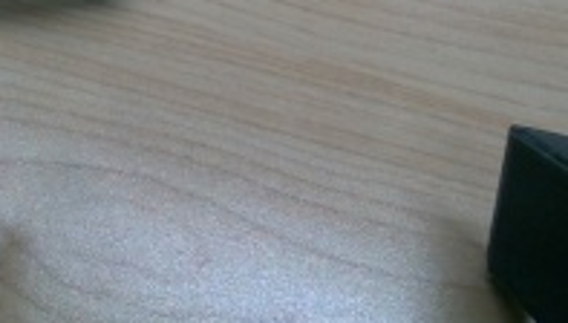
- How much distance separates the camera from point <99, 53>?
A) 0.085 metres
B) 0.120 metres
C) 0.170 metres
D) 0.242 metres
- B)
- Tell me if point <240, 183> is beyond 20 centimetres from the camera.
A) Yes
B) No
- B)
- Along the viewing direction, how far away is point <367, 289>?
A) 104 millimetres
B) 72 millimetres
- A)
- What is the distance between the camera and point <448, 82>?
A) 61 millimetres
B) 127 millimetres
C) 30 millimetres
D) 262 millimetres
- B)
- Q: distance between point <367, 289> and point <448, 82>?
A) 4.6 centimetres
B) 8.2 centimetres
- A)
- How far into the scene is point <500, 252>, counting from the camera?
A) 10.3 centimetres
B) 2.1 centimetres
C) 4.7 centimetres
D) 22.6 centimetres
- A)
